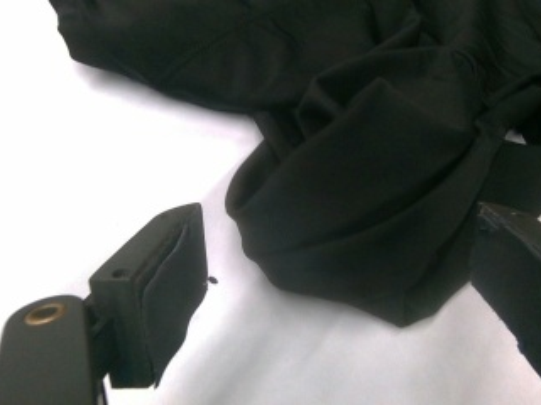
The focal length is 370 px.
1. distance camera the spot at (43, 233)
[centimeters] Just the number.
15.8
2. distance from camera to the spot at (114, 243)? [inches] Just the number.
6.1
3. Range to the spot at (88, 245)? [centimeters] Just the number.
15.5
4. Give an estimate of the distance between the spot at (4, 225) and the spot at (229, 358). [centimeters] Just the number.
10.9
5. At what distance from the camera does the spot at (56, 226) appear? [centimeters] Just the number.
15.9
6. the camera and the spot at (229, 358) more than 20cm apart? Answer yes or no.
No
